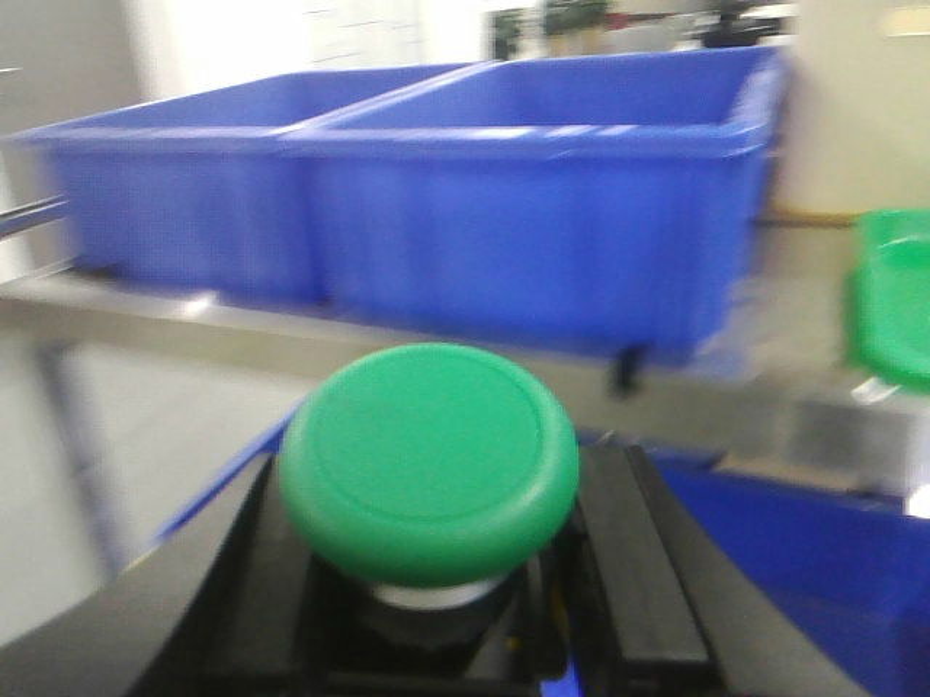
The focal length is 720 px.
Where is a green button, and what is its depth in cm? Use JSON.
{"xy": [430, 458], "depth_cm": 8.5}
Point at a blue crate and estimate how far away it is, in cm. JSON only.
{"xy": [570, 199], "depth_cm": 52.0}
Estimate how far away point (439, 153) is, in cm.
54.9
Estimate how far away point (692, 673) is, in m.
0.074
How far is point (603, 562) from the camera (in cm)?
8.7
